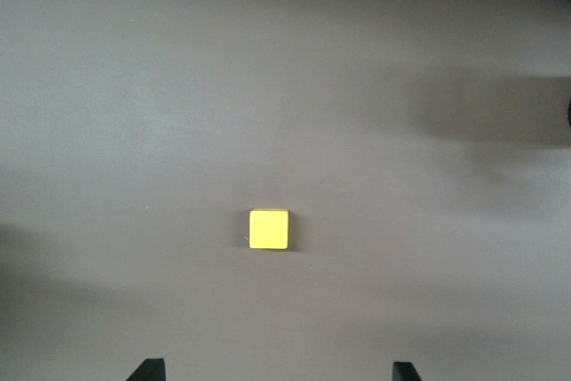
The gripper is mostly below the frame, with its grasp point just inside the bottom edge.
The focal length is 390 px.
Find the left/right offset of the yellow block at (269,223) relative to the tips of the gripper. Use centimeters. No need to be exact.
4 cm left
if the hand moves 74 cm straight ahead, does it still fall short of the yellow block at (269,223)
No
